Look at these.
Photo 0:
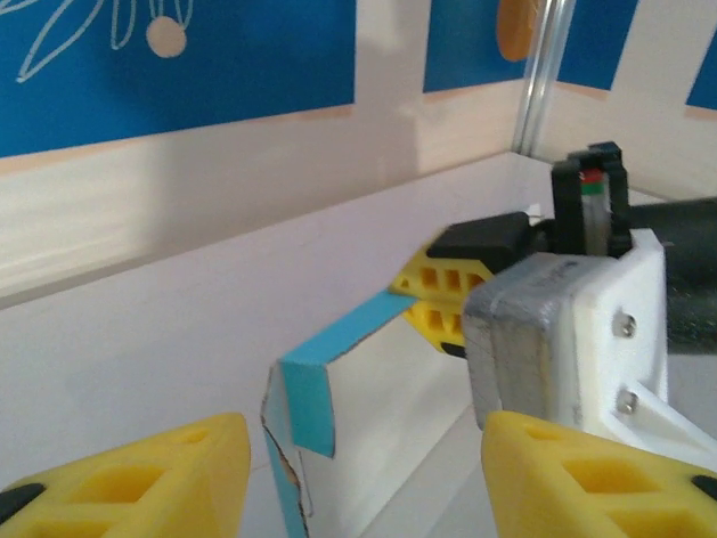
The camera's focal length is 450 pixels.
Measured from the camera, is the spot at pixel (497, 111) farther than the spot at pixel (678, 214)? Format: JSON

{"estimate": true}

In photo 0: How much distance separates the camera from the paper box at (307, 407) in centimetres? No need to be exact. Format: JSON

{"estimate_cm": 17}

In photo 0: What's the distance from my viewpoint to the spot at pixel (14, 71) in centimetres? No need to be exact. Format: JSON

{"estimate_cm": 37}

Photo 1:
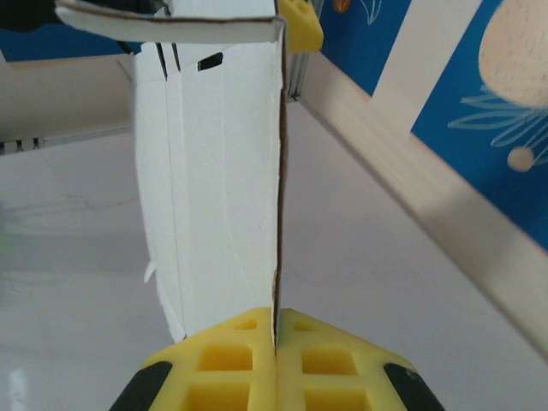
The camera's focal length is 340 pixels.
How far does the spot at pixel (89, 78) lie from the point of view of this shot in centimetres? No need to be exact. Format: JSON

{"estimate_cm": 70}

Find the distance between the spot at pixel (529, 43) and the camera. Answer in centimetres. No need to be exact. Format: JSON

{"estimate_cm": 45}

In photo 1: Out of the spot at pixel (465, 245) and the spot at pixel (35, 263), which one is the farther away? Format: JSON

{"estimate": "spot at pixel (465, 245)"}

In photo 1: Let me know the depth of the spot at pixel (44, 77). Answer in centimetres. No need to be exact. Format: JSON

{"estimate_cm": 66}

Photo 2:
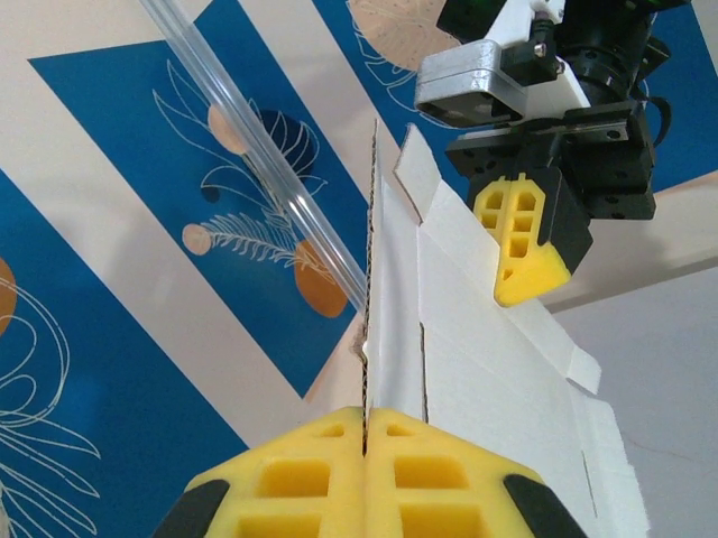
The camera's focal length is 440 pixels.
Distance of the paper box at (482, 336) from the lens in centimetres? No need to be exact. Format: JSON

{"estimate_cm": 19}

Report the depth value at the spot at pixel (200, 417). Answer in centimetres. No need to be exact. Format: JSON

{"estimate_cm": 59}

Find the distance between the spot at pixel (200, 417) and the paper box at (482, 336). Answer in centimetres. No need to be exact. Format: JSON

{"estimate_cm": 50}

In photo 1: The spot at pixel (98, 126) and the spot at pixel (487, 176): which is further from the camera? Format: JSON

{"estimate": "spot at pixel (98, 126)"}

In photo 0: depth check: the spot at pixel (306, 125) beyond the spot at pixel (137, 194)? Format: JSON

{"estimate": true}

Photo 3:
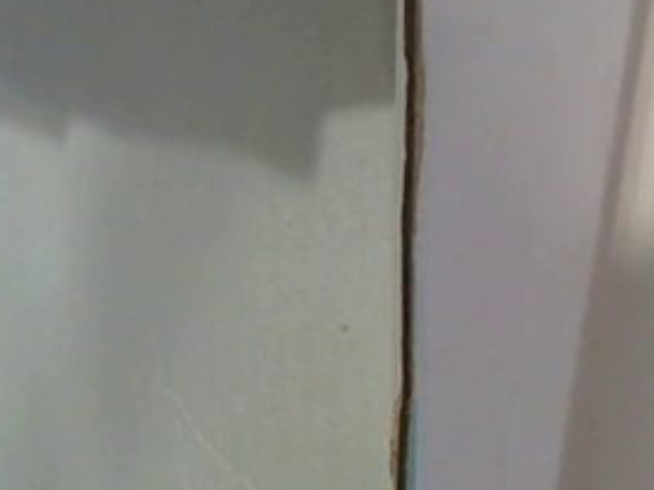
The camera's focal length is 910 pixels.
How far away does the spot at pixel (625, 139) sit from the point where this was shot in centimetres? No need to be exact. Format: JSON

{"estimate_cm": 45}

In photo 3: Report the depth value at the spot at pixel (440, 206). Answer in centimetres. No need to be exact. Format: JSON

{"estimate_cm": 33}

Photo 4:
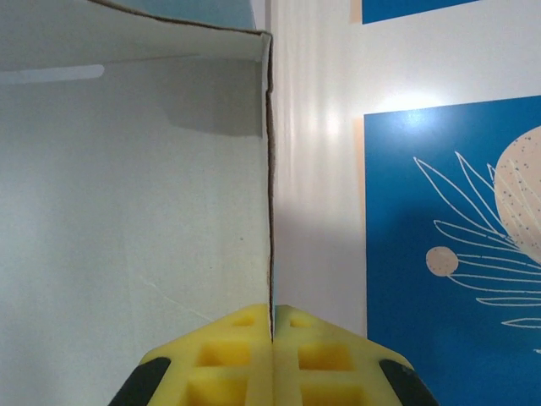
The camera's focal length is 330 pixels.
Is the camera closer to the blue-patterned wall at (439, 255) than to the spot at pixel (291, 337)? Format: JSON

{"estimate": false}

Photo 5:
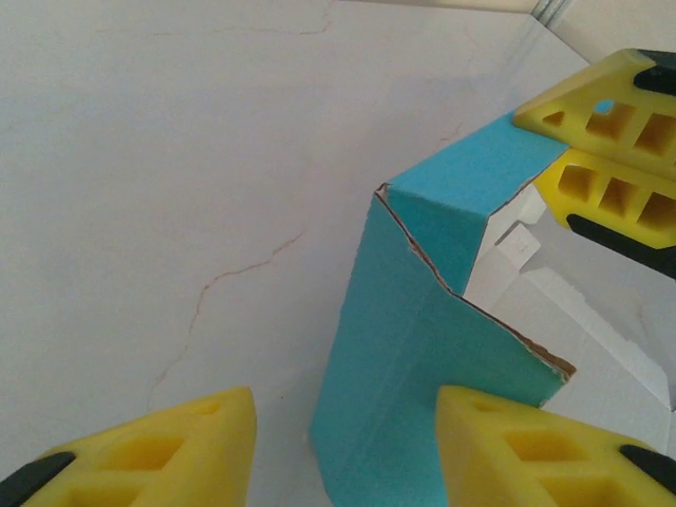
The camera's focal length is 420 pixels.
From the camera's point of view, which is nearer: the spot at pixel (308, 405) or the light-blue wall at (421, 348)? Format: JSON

{"estimate": "light-blue wall at (421, 348)"}

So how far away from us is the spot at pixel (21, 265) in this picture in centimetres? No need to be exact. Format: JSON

{"estimate_cm": 19}

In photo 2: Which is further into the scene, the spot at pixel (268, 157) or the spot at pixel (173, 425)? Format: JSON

{"estimate": "spot at pixel (268, 157)"}

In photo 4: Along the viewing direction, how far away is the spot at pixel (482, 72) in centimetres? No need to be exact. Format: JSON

{"estimate_cm": 39}

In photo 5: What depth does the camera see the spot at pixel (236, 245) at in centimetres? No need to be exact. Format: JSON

{"estimate_cm": 23}

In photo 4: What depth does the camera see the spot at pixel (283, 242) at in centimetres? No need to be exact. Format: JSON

{"estimate_cm": 47}

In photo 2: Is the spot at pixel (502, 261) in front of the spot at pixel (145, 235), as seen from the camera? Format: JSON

{"estimate": true}

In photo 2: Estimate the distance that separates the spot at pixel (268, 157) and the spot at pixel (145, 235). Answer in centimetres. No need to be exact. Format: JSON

{"estimate_cm": 31}

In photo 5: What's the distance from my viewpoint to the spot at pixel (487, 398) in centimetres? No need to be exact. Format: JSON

{"estimate_cm": 8}

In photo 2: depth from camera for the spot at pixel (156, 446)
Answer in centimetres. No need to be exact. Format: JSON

{"estimate_cm": 53}

